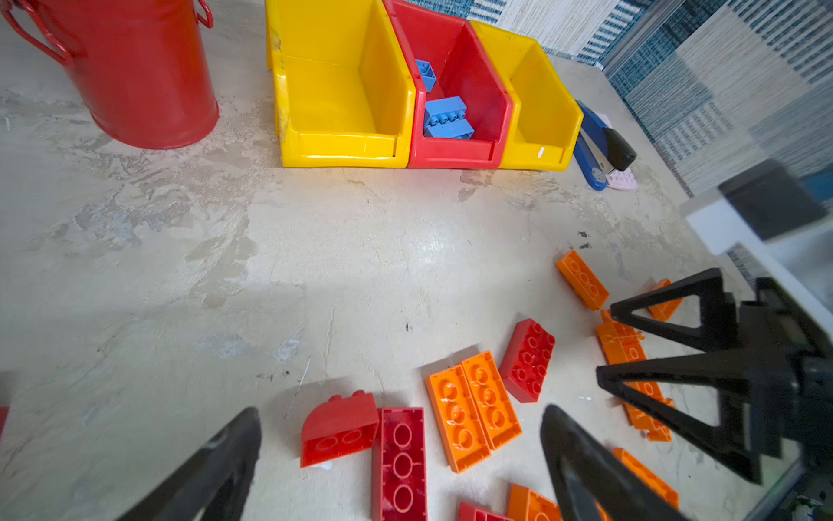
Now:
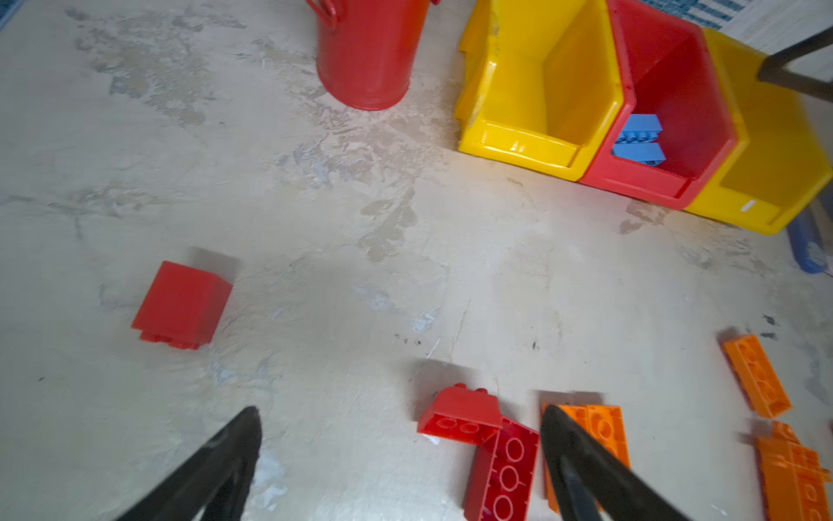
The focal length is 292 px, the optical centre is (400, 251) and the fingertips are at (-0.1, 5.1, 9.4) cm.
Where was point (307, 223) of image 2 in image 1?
[113, 293]
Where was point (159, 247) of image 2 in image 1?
out of view
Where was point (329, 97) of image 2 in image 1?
[117, 143]
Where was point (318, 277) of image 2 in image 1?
[142, 350]
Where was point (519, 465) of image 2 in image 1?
[410, 447]
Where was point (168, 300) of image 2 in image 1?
out of view
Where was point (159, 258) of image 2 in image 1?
out of view
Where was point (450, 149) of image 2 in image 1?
[280, 167]
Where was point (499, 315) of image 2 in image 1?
[367, 312]
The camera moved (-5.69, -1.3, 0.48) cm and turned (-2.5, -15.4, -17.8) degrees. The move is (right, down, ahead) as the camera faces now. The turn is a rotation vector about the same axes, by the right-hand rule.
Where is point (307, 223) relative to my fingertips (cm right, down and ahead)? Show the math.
In image 1: (113, 293)
Lens distortion: small
Without the rotation = (113, 293) rotated by (2.5, 15.4, 17.8) degrees = (239, 211)
Parallax in x = 239 - 307 = -68 px
Pixels from centre = 239 - 400 = -161 px
Depth = (focal length * move right - pixels from centre * move ahead) / parallax = (292 * (-5.69) - (-161) * 0.48) / (-68) = (-1661.48 - (-77.28)) / (-68) = -1584.2 / (-68) = 23.3 cm
Right of the camera ≈ -7.4 cm
Down from the camera ≈ -2.0 cm
From the fingertips = (right, down, depth) - fingertips = (-7.4, -2.0, 23.3) - (-0.1, 5.1, 9.4) = (-7.3, -7.1, 13.9) cm
Between the fingers? no
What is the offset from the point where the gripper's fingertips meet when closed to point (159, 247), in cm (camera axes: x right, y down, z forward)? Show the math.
In image 1: out of view, so can't triangulate
Depth ≈ 20.5 cm
Right of the camera = (x - centre x) * depth / focal length = (159 - 400) * 20.5 / 292 = -16.9 cm
Down from the camera = (y - centre y) * depth / focal length = (247 - 251) * 20.5 / 292 = -0.3 cm
From the fingertips = (right, down, depth) - fingertips = (-16.9, -0.3, 20.5) - (-0.1, 5.1, 9.4) = (-16.8, -5.4, 11.1) cm
Between the fingers? no
